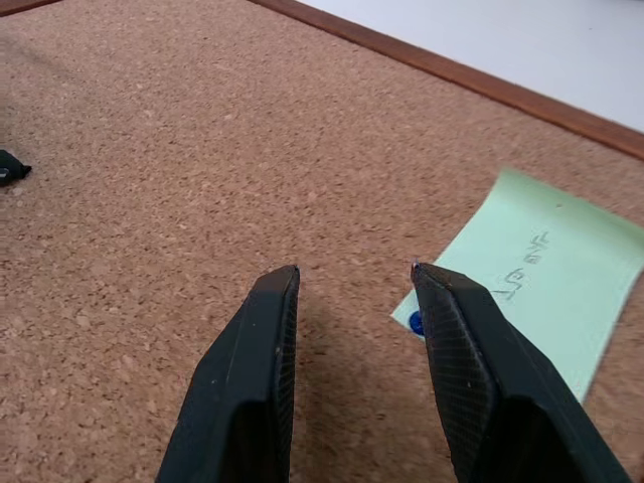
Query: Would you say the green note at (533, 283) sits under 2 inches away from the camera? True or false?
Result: False
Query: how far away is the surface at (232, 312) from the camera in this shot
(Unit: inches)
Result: Approximately 4.5 inches
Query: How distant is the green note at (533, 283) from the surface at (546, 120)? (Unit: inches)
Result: Approximately 3.8 inches
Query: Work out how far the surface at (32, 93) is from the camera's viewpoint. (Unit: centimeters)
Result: Approximately 18.3 centimeters
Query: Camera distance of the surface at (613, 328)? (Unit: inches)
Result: Approximately 4.5 inches
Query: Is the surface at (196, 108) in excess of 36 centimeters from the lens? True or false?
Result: False
